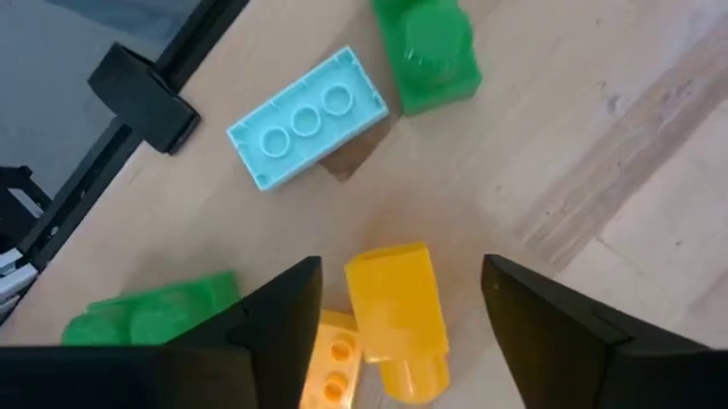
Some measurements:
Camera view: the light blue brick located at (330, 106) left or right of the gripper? From the hand's current position, the light blue brick located at (330, 106) is to the left.
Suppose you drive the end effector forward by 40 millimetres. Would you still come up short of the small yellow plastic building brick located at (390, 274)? No.
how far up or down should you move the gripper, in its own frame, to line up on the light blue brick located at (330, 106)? The TCP, moving up or down in the gripper's own frame to center on the light blue brick located at (330, 106), needs to go 4.1 centimetres up.
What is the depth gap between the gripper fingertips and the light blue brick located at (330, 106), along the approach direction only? For the fingertips to be even with the light blue brick located at (330, 106), the arm must advance 6.5 centimetres.
